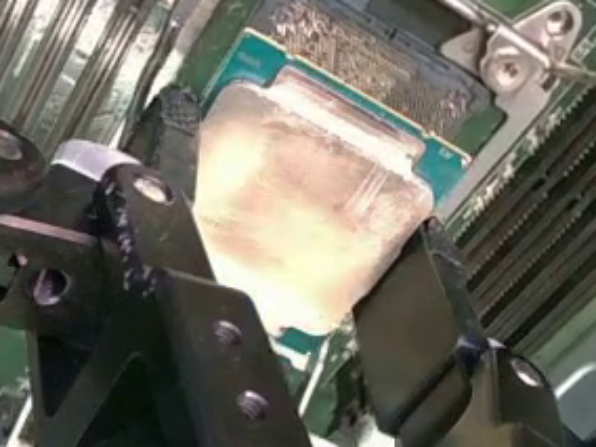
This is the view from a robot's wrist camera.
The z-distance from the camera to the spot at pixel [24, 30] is 16.6 centimetres.
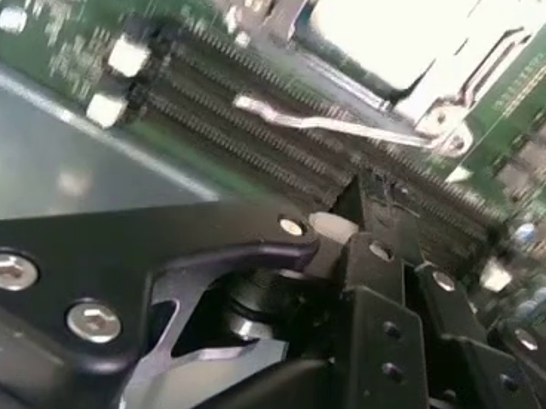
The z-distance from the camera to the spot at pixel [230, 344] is 10.6 centimetres.
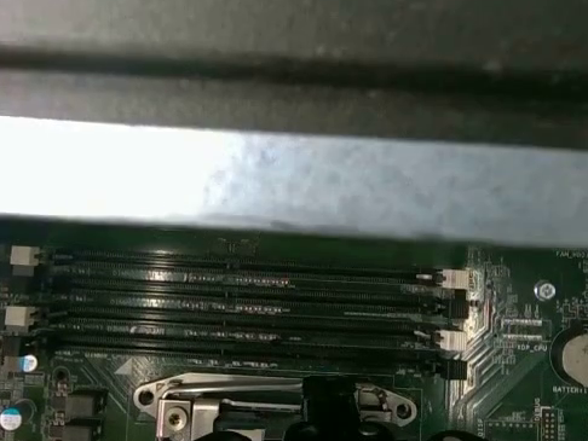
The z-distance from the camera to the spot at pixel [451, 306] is 16.6 centimetres.
